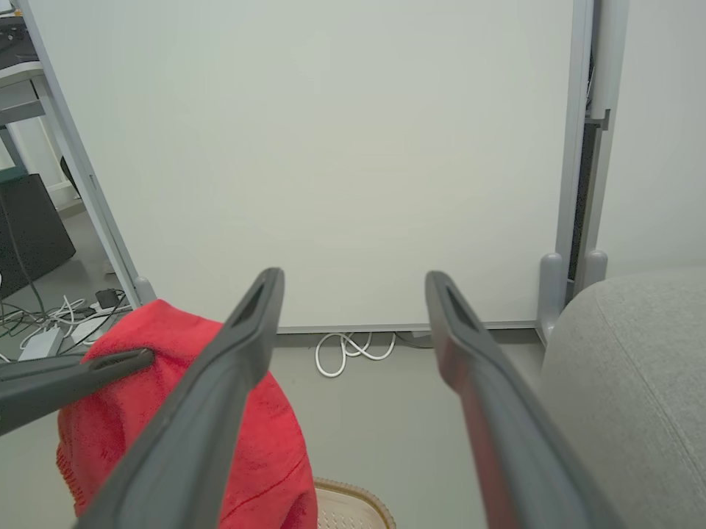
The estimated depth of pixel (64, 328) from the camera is 121.5cm.
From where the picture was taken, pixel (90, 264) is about 189.0cm away.
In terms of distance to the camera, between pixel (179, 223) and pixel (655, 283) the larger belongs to pixel (179, 223).
